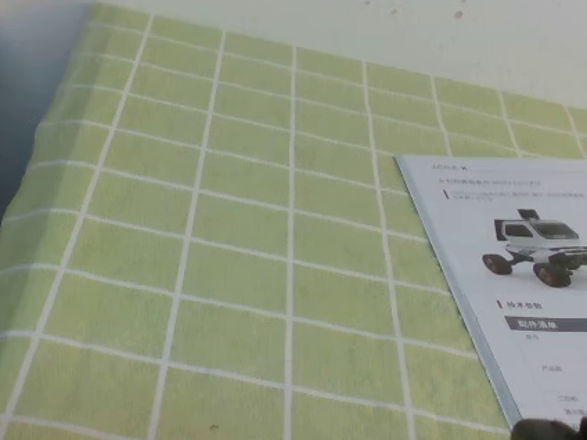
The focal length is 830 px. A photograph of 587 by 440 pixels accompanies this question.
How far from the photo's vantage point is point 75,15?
56.2cm

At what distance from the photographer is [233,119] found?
478 mm

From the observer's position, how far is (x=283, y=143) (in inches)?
18.53

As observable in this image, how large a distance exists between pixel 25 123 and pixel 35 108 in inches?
0.62

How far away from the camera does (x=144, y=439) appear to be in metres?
0.280

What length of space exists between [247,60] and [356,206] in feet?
0.516

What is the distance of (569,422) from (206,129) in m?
0.238

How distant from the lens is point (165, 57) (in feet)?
1.697

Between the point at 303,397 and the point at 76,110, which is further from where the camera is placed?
the point at 76,110

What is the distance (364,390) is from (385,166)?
181 millimetres

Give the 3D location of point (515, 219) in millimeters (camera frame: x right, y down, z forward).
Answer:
(120, 0, 464)

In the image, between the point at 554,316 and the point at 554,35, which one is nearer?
the point at 554,316

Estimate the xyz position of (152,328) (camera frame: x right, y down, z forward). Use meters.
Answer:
(-0.055, 0.043, 0.324)

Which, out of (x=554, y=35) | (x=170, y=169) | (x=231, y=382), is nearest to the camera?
(x=231, y=382)

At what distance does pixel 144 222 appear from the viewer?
0.378m

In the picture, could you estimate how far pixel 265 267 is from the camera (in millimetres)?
375

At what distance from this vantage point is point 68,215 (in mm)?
367

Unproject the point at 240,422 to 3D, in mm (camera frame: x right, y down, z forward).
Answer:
(-19, 73, 297)

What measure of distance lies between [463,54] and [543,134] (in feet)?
0.259

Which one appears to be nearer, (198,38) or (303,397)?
(303,397)

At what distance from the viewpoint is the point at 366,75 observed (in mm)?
573

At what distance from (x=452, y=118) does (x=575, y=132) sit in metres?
0.094

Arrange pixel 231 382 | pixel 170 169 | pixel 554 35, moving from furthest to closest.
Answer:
pixel 554 35, pixel 170 169, pixel 231 382
